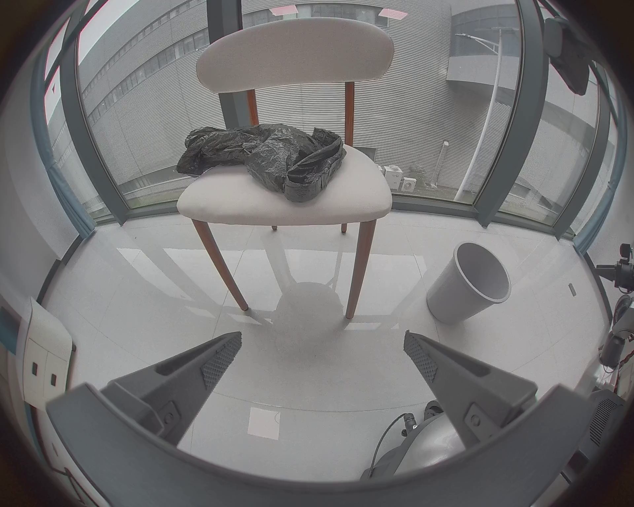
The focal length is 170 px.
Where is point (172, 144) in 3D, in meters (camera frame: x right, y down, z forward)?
(-0.861, -0.653, 0.724)

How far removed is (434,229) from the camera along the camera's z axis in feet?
2.755

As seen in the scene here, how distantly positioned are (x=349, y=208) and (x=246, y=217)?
14.5 cm

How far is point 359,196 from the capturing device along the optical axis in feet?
0.779

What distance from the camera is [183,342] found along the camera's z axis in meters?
0.488

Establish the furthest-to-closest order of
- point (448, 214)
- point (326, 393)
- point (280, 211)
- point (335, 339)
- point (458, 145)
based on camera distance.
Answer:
point (448, 214)
point (458, 145)
point (335, 339)
point (326, 393)
point (280, 211)

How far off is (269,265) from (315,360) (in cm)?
41.3

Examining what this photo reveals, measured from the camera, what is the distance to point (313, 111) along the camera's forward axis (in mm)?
662

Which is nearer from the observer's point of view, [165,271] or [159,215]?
[165,271]

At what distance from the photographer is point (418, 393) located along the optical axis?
378 millimetres

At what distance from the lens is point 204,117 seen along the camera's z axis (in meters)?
0.643

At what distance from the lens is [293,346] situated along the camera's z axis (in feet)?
1.640

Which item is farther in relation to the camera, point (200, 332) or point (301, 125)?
point (301, 125)

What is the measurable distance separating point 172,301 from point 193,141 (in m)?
0.657

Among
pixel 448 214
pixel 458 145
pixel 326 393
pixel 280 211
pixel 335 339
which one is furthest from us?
pixel 448 214

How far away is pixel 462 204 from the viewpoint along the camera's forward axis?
928mm

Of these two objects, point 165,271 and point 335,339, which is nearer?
point 335,339

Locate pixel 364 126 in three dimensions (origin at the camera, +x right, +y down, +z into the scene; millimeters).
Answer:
(230, -614, 699)

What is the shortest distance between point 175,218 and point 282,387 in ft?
4.054

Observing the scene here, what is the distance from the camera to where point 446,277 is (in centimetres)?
45.4

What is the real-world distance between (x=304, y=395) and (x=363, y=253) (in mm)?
429

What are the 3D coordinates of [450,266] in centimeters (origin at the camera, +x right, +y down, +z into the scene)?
(40.4, 4.0, 43.7)

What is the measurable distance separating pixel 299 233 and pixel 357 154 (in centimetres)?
52.0
